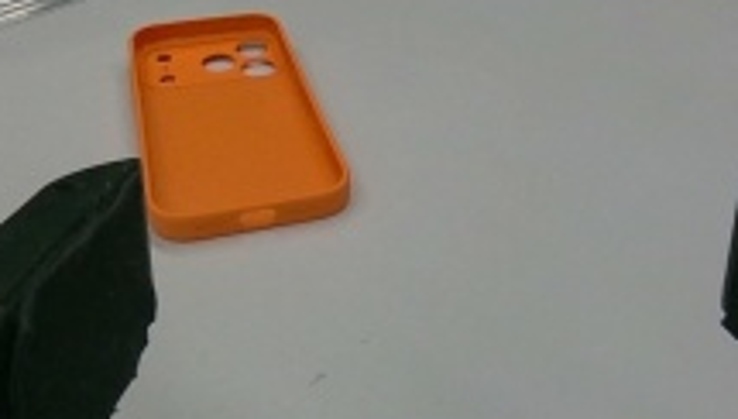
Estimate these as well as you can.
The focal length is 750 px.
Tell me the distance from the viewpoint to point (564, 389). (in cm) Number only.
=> 22
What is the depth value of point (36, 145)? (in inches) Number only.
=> 12
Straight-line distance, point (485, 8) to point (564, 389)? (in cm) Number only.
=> 27
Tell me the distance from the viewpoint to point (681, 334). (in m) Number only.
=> 0.23
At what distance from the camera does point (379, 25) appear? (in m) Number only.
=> 0.41
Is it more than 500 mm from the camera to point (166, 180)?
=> no
